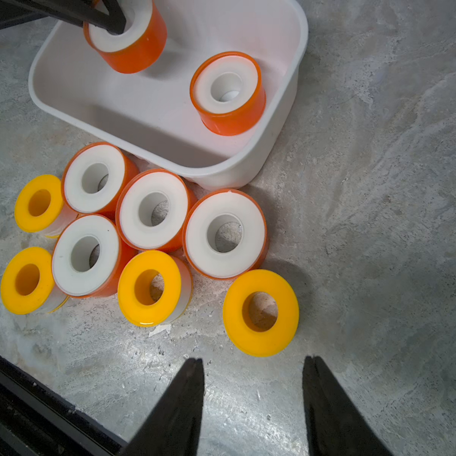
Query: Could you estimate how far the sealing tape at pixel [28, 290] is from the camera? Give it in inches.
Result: 9.6 inches
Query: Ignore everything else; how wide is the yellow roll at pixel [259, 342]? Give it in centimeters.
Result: 5.6 centimeters
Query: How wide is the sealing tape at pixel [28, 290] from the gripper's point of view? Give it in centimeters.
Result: 5.2 centimeters
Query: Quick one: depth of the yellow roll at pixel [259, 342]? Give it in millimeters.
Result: 183 millimeters
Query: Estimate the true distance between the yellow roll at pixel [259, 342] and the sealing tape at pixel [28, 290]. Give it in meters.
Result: 0.226 meters
